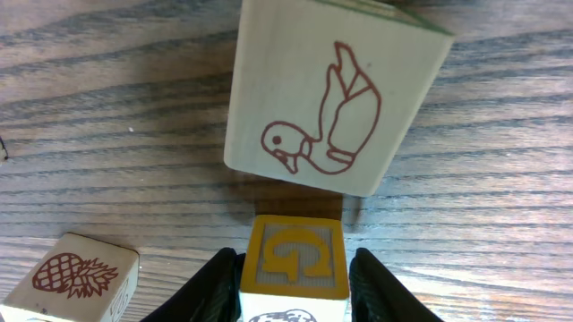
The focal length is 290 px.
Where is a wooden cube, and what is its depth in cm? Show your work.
Position in the image: (293, 291)
Endpoints: (243, 268), (346, 268)
Apparent size = 346 - 243 = 103 px
Actual size ≈ 2.9 cm
Depth = focal length · actual size / apparent size = 290 · 2.9 / 103 = 8.2 cm
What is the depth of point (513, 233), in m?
0.10
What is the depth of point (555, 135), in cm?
7.6
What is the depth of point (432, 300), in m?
0.12
